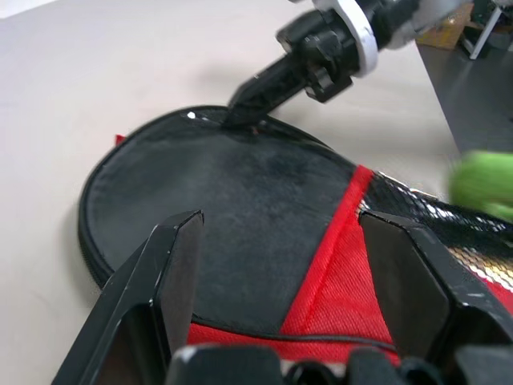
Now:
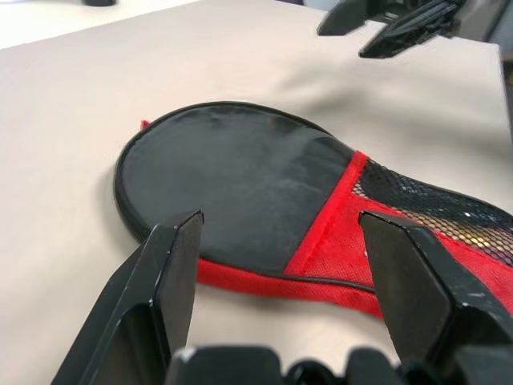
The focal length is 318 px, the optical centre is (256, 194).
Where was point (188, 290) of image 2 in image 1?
on the gripper
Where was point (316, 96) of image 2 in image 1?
[245, 78]
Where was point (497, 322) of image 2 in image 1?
on the gripper
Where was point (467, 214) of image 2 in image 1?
moved
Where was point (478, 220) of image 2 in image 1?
moved
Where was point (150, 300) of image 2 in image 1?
on the gripper
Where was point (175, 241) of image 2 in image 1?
on the gripper
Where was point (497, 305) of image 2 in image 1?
on the gripper
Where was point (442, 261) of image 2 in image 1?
on the gripper
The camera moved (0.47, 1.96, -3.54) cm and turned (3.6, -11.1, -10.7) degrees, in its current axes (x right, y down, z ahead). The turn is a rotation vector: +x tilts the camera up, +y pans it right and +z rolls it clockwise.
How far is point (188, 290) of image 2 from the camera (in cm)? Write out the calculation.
Same point in image 1: it moves with the camera, so can't triangulate
Estimated depth ~ 8.2 cm
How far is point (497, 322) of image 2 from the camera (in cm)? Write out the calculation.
Same point in image 1: it moves with the camera, so can't triangulate
Estimated depth ~ 5.7 cm
